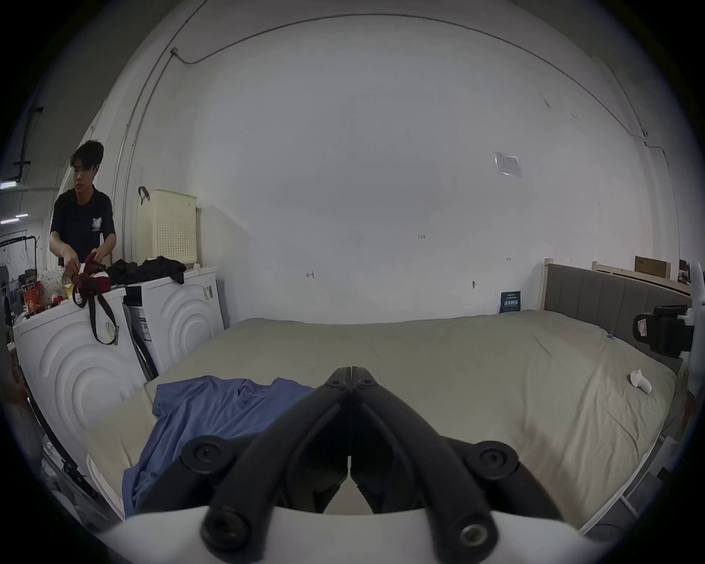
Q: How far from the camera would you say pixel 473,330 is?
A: I'd estimate 89.2 cm.
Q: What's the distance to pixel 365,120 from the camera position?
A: 100.4 cm from the camera.
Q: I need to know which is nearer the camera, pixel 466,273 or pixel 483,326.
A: Pixel 483,326 is in front.
